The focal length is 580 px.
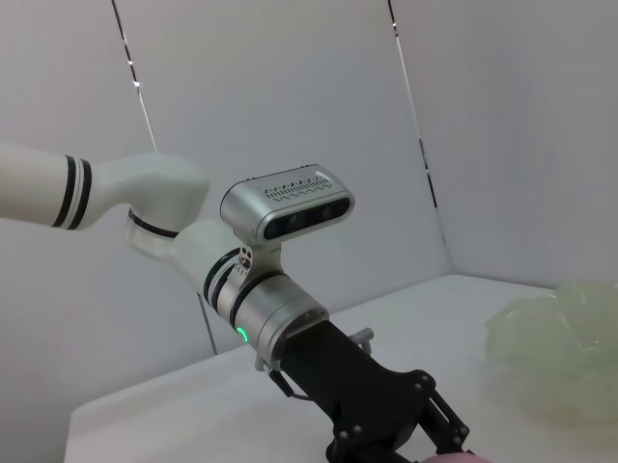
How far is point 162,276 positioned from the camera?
83.5 centimetres

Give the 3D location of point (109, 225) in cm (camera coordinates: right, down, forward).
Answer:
(-28.3, -1.1, 80.8)

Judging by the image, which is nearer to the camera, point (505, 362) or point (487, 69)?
point (505, 362)

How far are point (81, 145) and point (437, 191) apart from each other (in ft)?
1.730

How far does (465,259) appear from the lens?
91.4cm

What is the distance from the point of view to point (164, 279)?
0.836m

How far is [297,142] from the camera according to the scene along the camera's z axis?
87.1cm

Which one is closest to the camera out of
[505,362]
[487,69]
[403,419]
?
[403,419]

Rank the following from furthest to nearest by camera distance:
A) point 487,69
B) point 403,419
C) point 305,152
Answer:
point 305,152 → point 487,69 → point 403,419

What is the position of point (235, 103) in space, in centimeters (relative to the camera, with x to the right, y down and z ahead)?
(-11.5, -18.6, 83.9)

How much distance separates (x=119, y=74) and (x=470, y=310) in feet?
1.825

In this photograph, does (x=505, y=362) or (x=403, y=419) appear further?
(x=505, y=362)

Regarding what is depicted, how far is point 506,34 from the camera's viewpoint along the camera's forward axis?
0.699 metres

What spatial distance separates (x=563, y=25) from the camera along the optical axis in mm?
620

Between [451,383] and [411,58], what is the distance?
52.9cm

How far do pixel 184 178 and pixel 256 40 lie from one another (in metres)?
0.392

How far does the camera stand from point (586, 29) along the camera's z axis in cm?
59.4

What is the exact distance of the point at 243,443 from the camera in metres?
0.534

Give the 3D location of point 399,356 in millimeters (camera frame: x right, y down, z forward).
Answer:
(93, 138, 651)

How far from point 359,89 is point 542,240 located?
13.83 inches

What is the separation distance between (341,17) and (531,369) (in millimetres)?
624

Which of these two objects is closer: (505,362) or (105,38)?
(505,362)

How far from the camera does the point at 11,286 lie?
2.535ft
